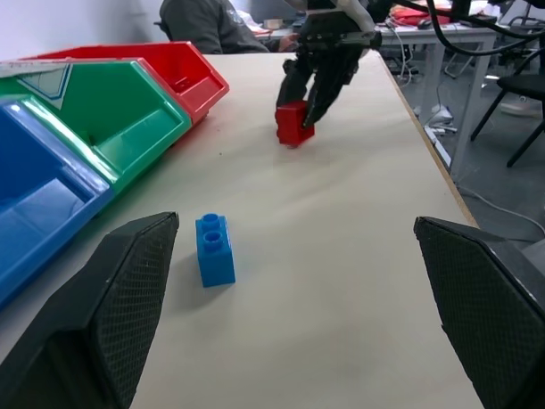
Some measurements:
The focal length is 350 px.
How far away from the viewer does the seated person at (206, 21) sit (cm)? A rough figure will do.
105 cm.
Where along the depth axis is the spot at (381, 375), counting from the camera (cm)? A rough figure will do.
13 cm.
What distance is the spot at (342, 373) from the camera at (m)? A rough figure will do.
0.13 m.
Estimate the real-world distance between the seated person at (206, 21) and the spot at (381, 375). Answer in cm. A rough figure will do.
113 cm.
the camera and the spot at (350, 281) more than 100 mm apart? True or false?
True.
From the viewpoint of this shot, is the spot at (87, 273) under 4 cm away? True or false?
False.
